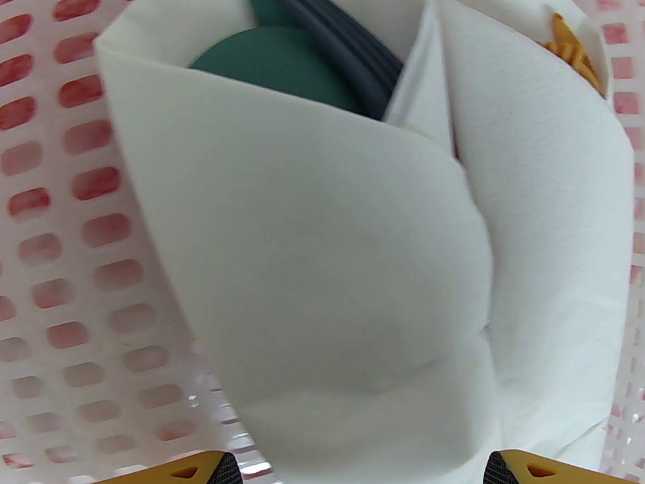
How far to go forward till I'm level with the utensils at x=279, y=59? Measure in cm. 1.5 centimeters
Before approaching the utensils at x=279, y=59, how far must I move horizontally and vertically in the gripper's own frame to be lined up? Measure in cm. left 0.8 centimeters / up 8.0 centimeters
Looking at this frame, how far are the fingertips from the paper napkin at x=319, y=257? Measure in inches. 2.1 inches
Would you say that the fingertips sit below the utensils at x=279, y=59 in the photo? yes
